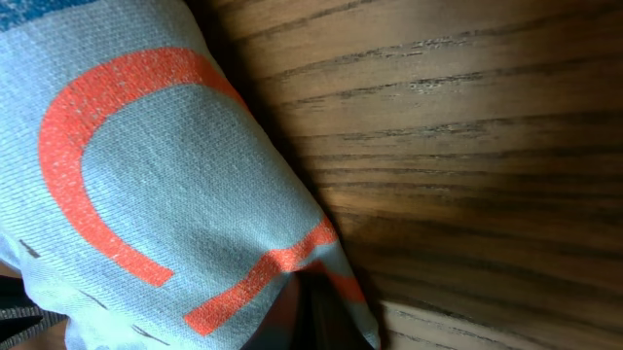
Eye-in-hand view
Query: Which of the surface at (214, 286) or the surface at (504, 191) is the shorter distance from the camera? Reply in plain English.
Result: The surface at (504, 191) is the nearer one.
Query: How far does the surface at (181, 24) sit from the surface at (275, 142), in inches? Reply in plain English.
Result: They're about 1.4 inches apart.
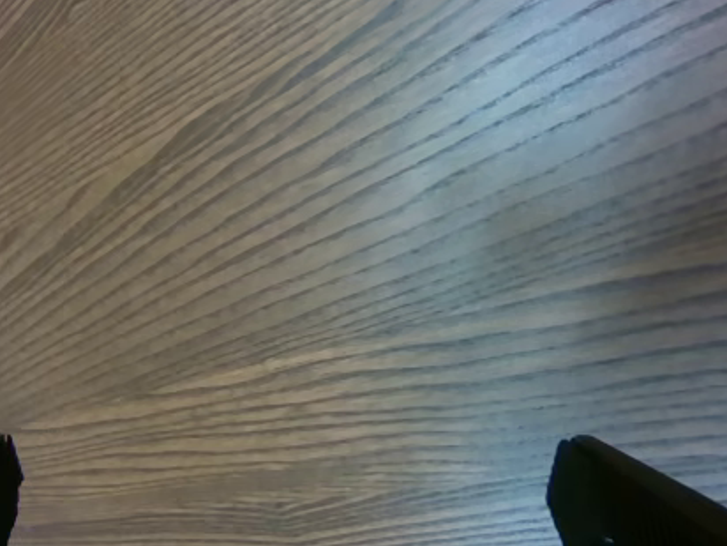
Query: Which of the surface at (671, 324) or the surface at (18, 401) is the shorter distance from the camera? Reply in plain English.
Result: The surface at (671, 324) is the nearer one.
Query: How far does the surface at (671, 324) sit from the surface at (583, 426), in inches? Reply in plain English.
Result: They're about 2.0 inches apart.
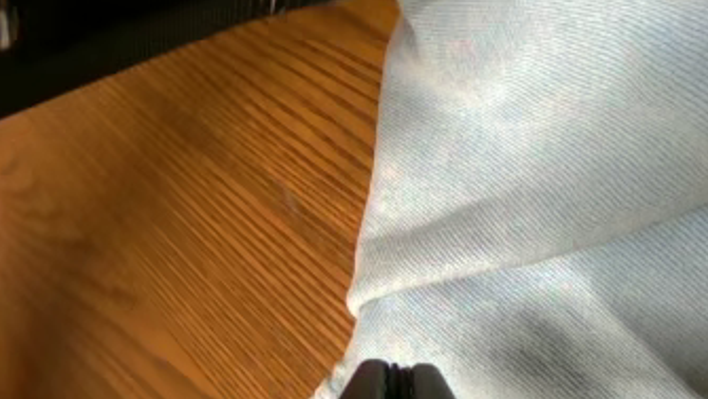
Query: Which of the surface at (499, 79) or the surface at (229, 292) is the shorter distance from the camera? Reply in plain English.
Result: The surface at (499, 79) is the nearer one.
Query: How far does the surface at (474, 110) sit from the surface at (527, 104), in inches? Reply in plain English.
Result: They're about 0.5 inches apart.
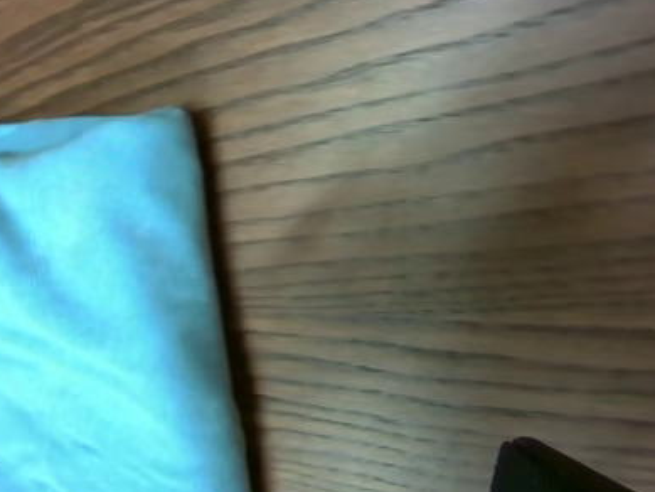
Query: How far does the surface at (36, 206) sit from the surface at (127, 467), in inches? Reply in plain English.
Result: They're about 3.9 inches apart.
